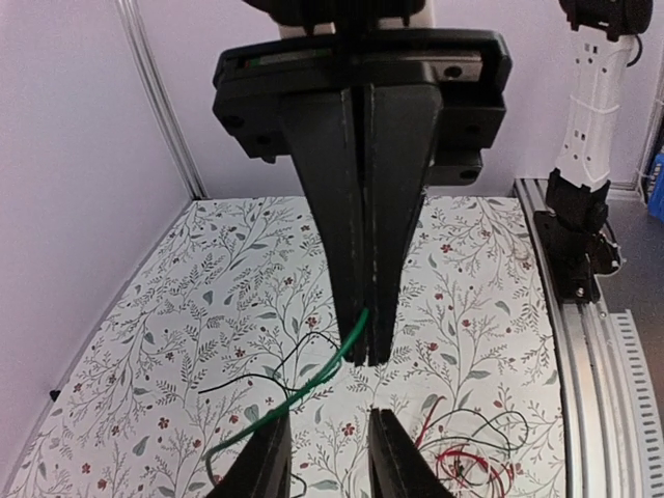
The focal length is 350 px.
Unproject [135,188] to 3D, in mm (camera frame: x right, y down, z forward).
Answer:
(-401, -116, 654)

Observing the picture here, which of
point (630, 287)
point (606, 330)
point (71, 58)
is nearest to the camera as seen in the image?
point (606, 330)

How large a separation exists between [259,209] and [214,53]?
33.1 cm

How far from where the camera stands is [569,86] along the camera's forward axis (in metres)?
0.485

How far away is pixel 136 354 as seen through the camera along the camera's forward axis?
47.1 centimetres

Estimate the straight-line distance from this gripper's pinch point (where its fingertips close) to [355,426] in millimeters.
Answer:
297

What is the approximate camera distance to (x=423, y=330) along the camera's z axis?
1.408 feet

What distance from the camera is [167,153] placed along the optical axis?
741mm

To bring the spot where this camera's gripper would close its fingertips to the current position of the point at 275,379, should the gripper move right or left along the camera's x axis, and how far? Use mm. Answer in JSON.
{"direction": "left", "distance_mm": 66}

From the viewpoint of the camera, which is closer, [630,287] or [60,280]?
[630,287]

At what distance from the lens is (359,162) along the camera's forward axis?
94 millimetres

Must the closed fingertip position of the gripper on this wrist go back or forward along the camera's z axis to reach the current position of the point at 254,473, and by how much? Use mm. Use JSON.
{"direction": "back", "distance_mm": 32}

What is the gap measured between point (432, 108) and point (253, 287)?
19.15 inches

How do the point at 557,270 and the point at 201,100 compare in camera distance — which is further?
the point at 201,100

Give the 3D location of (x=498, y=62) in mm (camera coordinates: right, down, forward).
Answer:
(54, -58, 94)

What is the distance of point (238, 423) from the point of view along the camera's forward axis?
0.372 meters

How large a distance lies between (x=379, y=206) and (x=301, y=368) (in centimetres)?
37.1

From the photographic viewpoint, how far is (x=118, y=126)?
592 millimetres

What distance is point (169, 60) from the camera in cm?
62.6

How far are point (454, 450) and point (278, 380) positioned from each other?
0.223 metres

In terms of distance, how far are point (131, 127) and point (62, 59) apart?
0.697 ft

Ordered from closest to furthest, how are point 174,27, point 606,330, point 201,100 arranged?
point 606,330, point 174,27, point 201,100

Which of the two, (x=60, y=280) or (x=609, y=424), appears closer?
(x=609, y=424)

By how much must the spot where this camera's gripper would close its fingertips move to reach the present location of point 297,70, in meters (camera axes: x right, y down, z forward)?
(-0.010, -0.103, 0.002)

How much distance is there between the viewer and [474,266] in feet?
1.614

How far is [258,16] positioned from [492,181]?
0.547 meters

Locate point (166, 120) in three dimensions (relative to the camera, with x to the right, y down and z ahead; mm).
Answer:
(-363, -276, 705)
